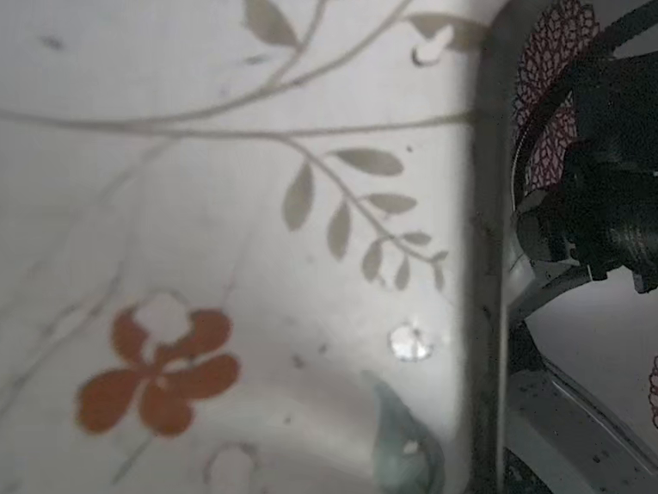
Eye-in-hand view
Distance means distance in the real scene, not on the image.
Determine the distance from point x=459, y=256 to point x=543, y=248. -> around 1.3 cm
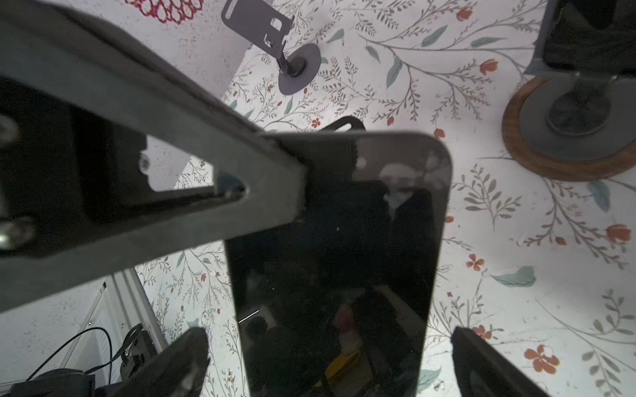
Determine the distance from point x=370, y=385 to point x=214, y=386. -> around 29.8 cm
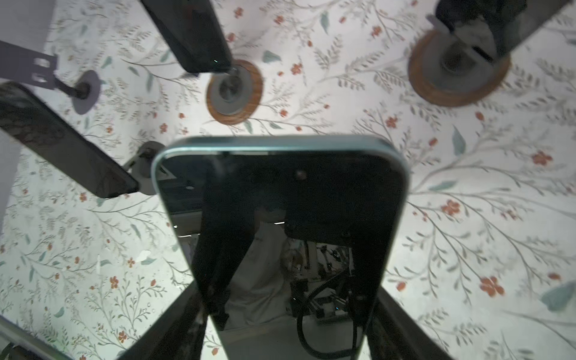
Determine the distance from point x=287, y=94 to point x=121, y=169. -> around 24.0 cm
